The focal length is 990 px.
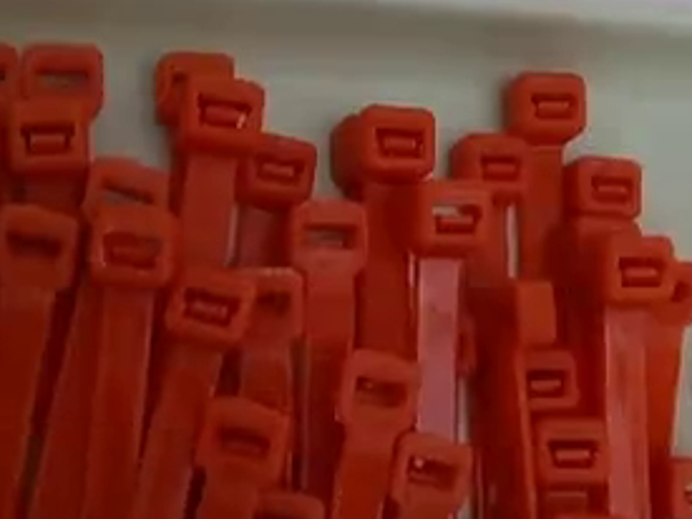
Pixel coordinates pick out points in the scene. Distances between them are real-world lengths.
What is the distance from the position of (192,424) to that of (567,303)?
0.163 ft

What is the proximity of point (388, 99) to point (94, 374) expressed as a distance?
1.96 inches

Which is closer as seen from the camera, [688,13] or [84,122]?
[84,122]

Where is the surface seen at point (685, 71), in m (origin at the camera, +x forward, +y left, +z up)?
(0.137, -0.044, 0.024)

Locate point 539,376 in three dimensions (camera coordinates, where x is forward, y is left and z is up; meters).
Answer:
(0.120, -0.023, -0.014)

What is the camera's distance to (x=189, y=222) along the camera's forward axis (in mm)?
109

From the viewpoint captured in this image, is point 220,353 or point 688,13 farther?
point 688,13

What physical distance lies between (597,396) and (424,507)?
0.027m

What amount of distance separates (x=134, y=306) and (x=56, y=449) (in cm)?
1.7

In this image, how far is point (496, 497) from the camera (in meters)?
0.116

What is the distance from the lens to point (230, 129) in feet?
0.364

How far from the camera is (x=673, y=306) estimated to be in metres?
0.126

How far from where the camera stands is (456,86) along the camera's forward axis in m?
0.127

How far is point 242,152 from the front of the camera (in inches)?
4.45

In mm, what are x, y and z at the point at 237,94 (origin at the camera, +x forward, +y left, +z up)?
(112, 12, 18)

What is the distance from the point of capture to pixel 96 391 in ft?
0.332

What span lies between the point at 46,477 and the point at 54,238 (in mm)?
26

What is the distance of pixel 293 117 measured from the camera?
0.398ft

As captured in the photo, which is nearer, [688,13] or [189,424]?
[189,424]

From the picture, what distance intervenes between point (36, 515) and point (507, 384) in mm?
56

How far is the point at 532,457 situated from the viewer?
115mm
